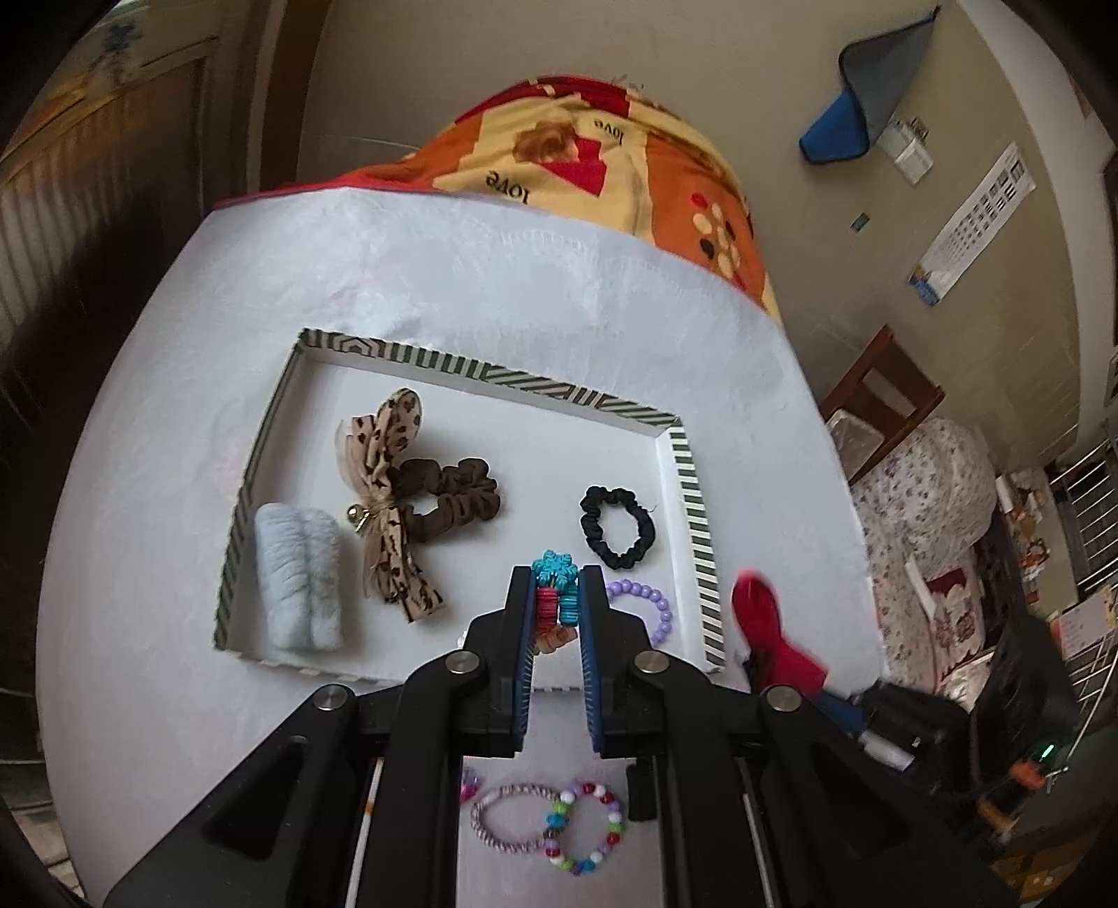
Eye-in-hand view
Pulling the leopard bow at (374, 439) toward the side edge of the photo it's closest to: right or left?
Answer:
left
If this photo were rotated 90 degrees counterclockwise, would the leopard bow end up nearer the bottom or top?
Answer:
bottom
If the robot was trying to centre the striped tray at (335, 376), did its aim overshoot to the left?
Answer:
no
